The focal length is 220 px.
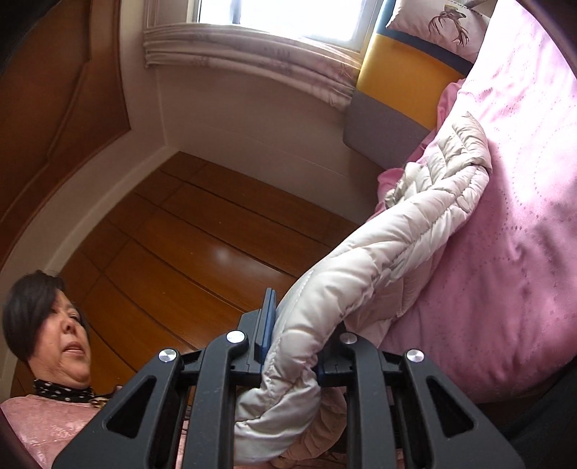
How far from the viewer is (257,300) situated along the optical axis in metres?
1.516

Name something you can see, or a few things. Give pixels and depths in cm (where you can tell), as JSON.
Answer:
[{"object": "bed cover", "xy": [512, 217]}, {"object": "jacket", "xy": [379, 253], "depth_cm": 9.8}]

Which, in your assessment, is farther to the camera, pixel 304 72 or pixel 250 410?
pixel 304 72

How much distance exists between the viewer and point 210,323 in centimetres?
137.5

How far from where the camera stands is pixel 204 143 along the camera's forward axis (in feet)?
6.604

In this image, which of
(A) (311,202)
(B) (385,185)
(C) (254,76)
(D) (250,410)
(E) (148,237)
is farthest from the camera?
(A) (311,202)

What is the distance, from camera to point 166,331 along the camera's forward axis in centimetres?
129.0

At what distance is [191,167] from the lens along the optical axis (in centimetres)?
213.1

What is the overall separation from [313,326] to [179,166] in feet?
8.229

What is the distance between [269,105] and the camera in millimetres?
1475

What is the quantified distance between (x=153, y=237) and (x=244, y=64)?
1519 millimetres

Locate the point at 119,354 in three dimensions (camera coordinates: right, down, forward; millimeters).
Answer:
(-1195, 802, 1110)

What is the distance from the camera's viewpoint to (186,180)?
6.669 feet

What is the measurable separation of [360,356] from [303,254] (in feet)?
5.540

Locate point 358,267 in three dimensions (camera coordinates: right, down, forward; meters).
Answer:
(0.030, 0.011, 0.093)

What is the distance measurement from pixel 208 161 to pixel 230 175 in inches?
14.10

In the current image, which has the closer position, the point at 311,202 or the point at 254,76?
the point at 254,76

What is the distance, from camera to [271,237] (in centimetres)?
180.7
